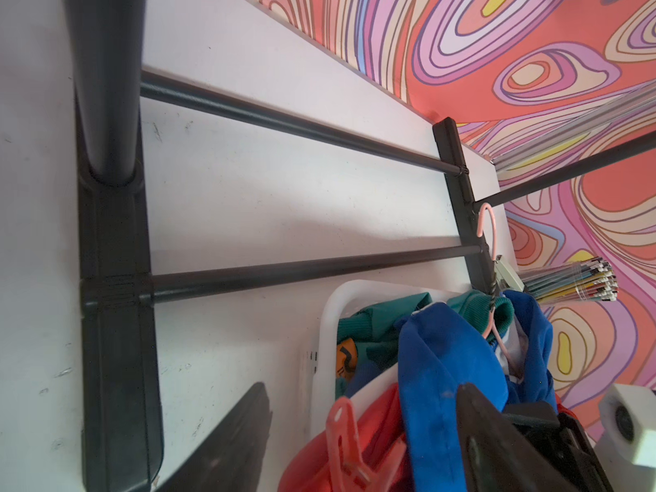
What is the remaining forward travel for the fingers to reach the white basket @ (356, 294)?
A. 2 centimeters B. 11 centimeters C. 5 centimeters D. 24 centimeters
B
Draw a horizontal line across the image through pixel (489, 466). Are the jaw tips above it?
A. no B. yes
B
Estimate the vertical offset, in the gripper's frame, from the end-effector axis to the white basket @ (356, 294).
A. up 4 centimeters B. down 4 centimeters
B
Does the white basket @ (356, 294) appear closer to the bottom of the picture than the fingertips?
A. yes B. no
B
